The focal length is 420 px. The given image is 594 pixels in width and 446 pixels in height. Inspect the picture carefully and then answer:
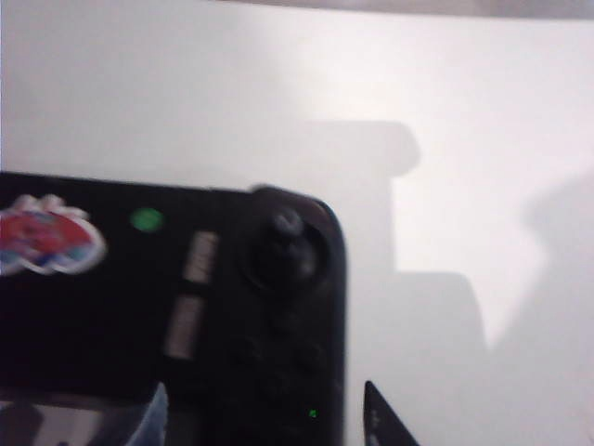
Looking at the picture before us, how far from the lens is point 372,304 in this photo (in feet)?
0.558

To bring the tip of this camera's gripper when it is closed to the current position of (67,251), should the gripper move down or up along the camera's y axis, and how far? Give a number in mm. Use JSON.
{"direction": "up", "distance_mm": 27}

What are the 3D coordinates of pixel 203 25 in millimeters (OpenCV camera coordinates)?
(-62, -124, 268)

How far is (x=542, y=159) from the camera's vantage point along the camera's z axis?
0.211 meters

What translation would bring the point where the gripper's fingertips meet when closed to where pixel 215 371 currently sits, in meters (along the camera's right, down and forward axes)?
(-0.016, 0.005, 0.024)

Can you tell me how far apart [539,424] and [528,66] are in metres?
0.199

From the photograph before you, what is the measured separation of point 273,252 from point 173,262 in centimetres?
3.8

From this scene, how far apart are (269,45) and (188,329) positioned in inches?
7.49

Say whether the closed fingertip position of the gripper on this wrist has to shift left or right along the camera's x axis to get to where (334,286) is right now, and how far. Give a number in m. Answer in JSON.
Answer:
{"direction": "right", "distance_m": 0.019}

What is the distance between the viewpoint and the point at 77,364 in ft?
0.420

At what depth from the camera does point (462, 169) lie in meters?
0.208

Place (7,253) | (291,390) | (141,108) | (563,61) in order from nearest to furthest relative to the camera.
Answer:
(291,390) < (7,253) < (141,108) < (563,61)

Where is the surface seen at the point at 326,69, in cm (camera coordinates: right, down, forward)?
(1.4, -8.9, 24.8)

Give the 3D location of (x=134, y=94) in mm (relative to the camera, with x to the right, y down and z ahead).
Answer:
(-93, -70, 234)

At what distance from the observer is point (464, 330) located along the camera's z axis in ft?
0.540

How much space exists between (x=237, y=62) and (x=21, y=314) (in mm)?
176

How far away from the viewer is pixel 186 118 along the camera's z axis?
225mm

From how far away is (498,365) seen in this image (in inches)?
6.19

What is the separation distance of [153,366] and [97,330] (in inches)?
0.89

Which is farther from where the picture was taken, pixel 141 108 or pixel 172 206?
pixel 141 108

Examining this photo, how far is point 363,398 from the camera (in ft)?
0.496

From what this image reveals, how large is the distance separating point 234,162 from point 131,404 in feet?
0.462

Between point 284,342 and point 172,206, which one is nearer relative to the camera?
point 284,342

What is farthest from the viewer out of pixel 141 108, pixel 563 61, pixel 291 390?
pixel 563 61

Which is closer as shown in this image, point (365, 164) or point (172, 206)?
point (172, 206)

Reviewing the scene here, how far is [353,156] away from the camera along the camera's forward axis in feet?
0.695

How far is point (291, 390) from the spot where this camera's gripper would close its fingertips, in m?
0.022
